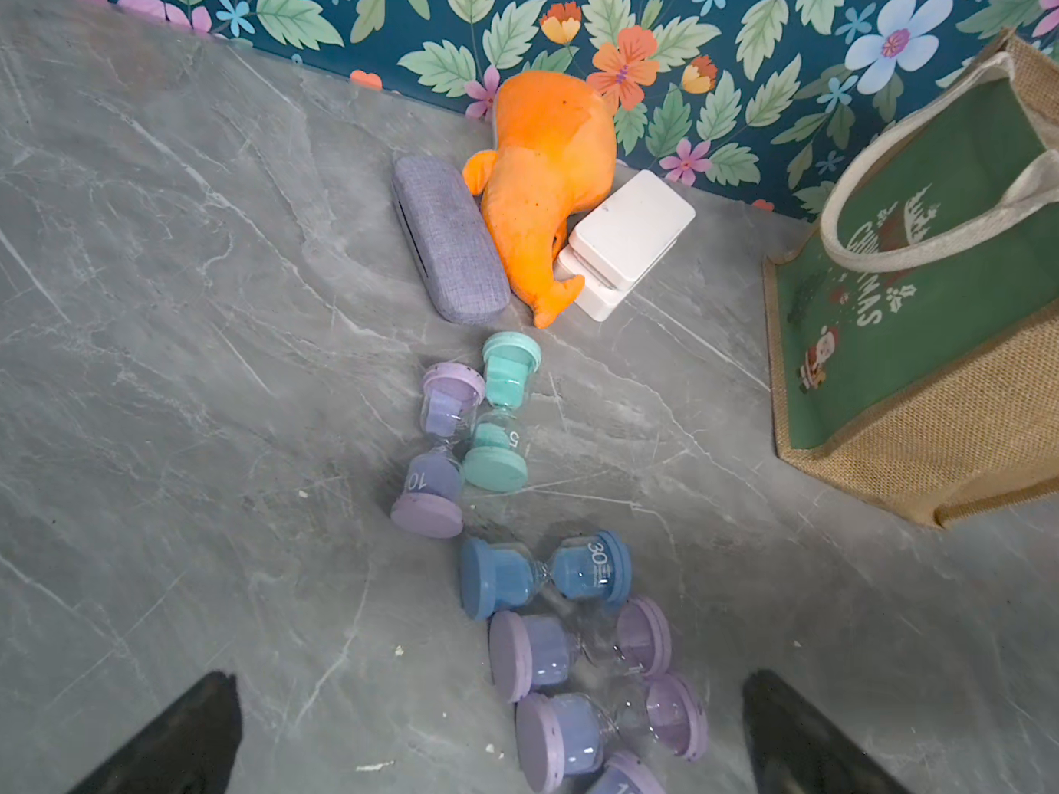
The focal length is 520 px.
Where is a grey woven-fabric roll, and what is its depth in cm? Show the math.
Location: (444, 228)
Opposite edges: (414, 154), (482, 323)
Size in pixels = sqrt((482 - 414)^2 + (323 - 154)^2) = 182 px
Physical size: about 15.2 cm
Distance = focal length * physical size / size in pixels = 520 * 15.2 / 182 = 43.4 cm
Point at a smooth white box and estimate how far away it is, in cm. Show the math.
Location: (639, 221)
Opposite edges: (602, 203), (661, 256)
Size in pixels = sqrt((661 - 602)^2 + (256 - 203)^2) = 79 px
Physical size: about 6.7 cm
Distance = focal length * physical size / size in pixels = 520 * 6.7 / 79 = 44.1 cm
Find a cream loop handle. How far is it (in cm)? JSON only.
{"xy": [1047, 183], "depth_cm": 29.0}
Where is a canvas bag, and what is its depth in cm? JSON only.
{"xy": [1011, 304], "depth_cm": 30.7}
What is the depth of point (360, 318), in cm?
38.3
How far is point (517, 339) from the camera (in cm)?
36.5
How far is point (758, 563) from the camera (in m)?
0.397
